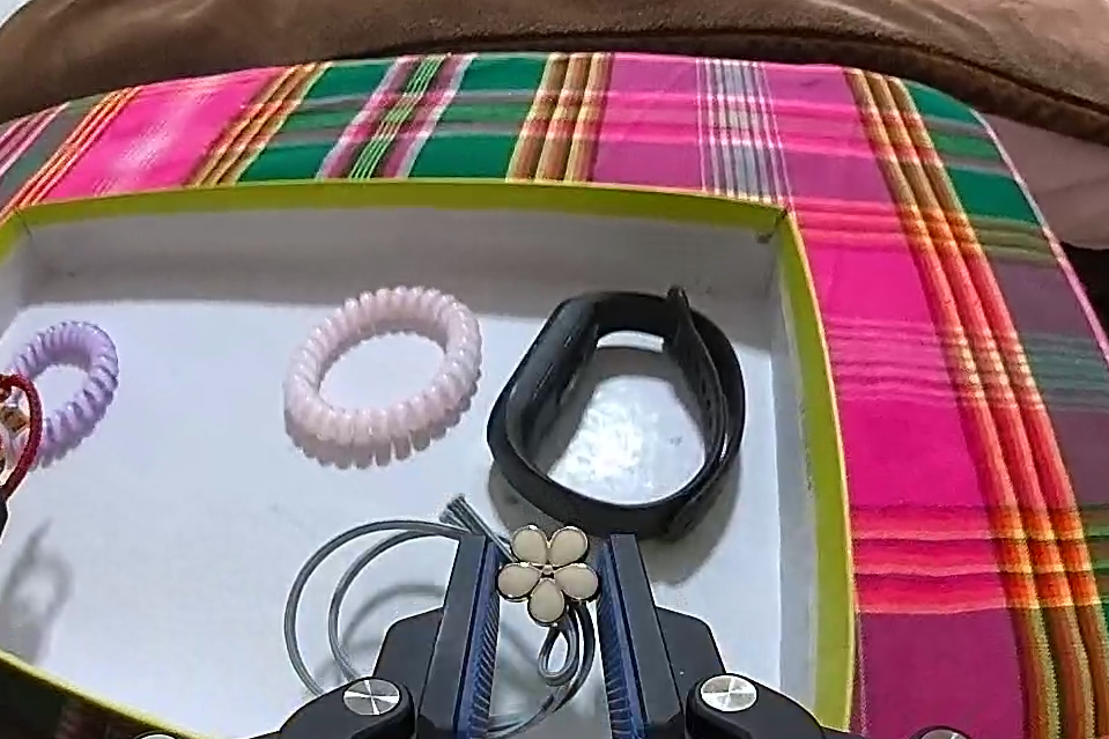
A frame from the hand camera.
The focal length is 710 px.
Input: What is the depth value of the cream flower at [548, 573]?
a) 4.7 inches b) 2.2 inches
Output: a
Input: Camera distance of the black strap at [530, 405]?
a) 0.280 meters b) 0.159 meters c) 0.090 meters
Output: b
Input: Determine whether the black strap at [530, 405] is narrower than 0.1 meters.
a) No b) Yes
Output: b
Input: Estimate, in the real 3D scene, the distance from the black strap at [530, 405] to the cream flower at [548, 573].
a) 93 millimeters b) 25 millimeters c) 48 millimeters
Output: c
